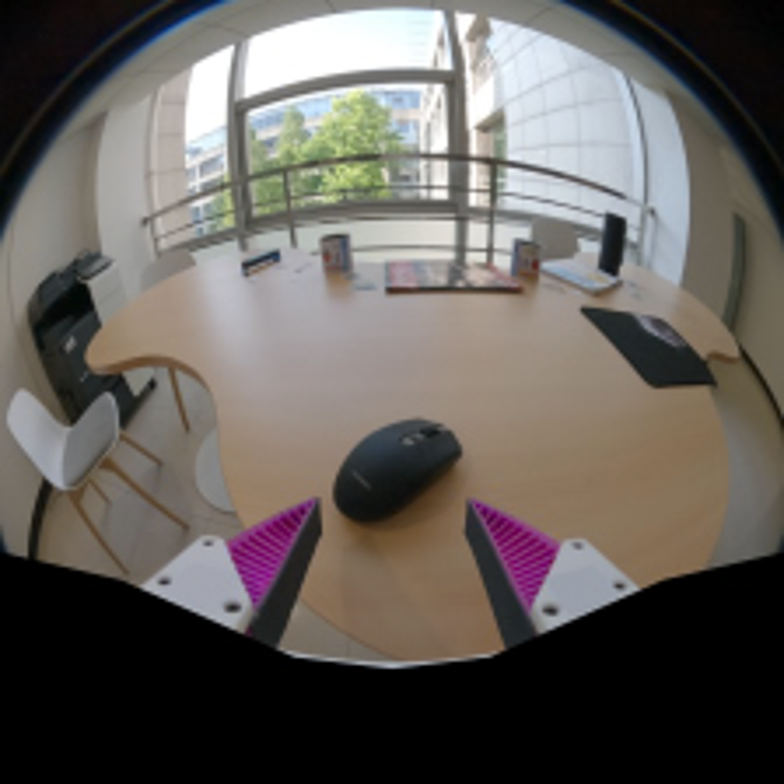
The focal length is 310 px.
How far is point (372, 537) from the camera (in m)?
0.202
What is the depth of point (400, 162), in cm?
150.1
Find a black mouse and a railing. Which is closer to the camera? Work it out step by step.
Black mouse: at (386, 470), depth ≈ 20.7 cm
Railing: at (299, 201), depth ≈ 167.1 cm
Depths: 20.7 < 167.1
Closer to the camera: black mouse
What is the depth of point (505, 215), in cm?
166.1
